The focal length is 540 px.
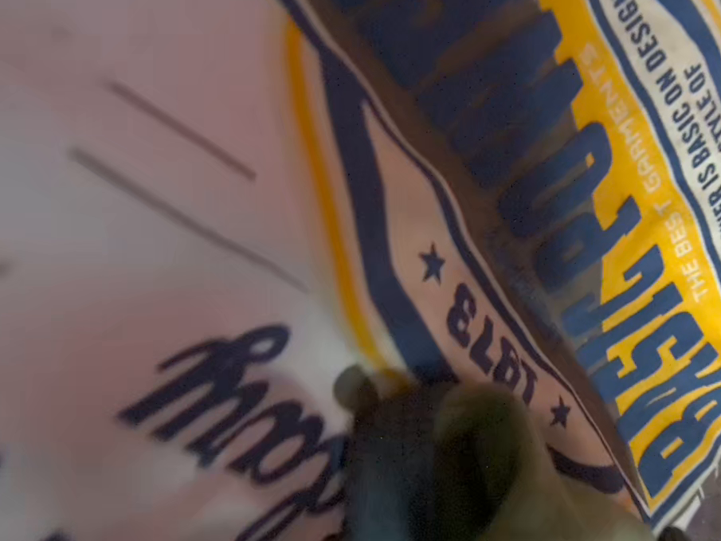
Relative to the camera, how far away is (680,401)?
14.4 cm

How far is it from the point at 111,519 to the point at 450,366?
0.187 ft

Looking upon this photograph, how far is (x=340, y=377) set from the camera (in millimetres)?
100

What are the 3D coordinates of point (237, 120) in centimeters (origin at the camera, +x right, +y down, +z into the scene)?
(-1.7, -2.1, 8.6)

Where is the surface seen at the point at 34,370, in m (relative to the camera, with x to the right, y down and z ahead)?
(-0.039, 0.011, 0.081)

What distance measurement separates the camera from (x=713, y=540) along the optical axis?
20.8 cm

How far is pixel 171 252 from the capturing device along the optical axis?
0.083m

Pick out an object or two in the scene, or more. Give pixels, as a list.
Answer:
- bunched olive strap (491, 483)

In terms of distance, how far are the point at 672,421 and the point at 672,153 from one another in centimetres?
7.8

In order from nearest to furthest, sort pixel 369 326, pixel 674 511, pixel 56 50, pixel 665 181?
pixel 56 50 < pixel 369 326 < pixel 665 181 < pixel 674 511

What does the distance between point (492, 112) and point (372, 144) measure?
1.09 inches

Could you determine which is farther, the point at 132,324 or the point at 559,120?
the point at 559,120

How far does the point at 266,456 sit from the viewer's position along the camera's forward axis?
0.097 meters

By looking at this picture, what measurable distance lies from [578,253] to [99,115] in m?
0.093

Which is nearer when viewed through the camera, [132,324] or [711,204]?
[132,324]

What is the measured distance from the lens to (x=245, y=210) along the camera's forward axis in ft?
0.284

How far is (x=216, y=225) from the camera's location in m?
0.085

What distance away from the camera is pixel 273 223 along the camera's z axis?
0.088m
